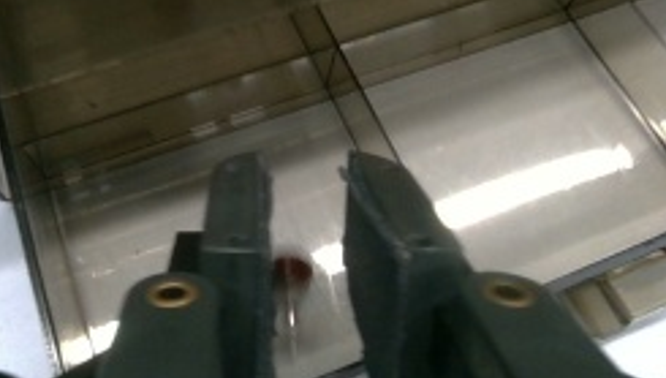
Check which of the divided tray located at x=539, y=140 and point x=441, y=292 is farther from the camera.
divided tray located at x=539, y=140
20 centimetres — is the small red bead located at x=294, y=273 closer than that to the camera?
Yes
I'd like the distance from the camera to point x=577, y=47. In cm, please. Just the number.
17.0
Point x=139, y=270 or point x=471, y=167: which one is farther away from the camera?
point x=471, y=167
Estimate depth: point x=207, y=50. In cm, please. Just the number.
15.2
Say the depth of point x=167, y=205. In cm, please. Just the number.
13.5
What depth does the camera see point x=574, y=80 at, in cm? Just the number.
16.6
